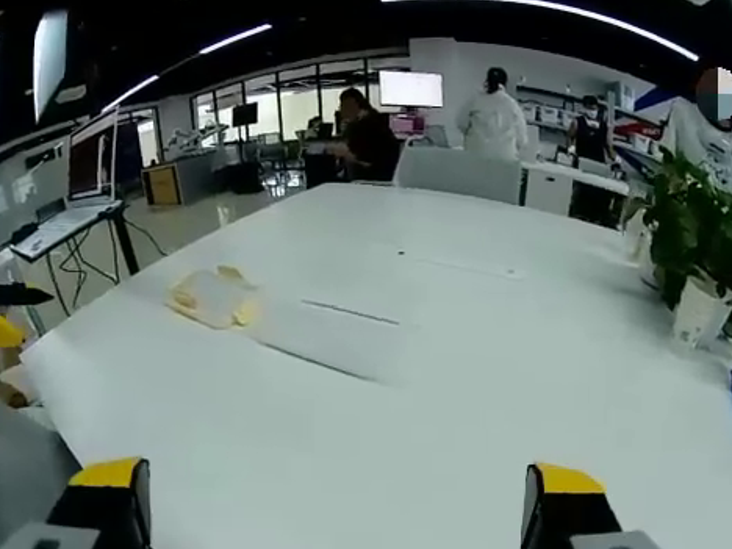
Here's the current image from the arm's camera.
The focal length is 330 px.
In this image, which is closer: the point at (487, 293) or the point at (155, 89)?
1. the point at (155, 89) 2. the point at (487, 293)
2
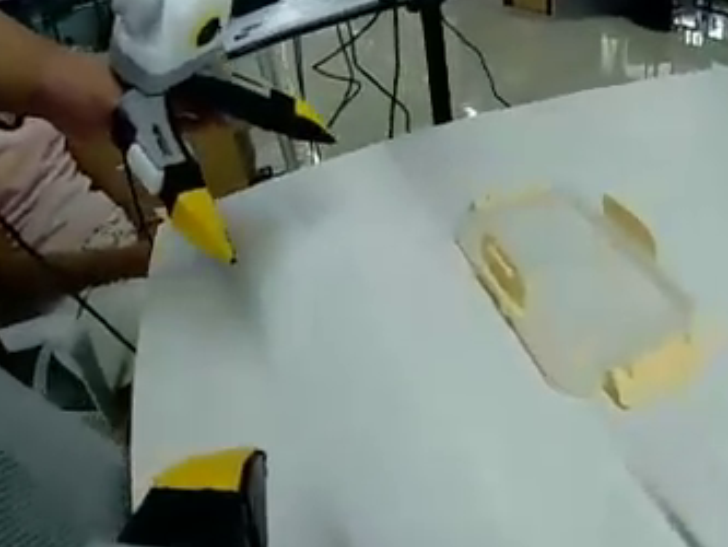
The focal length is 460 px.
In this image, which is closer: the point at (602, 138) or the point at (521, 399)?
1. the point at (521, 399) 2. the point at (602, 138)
1
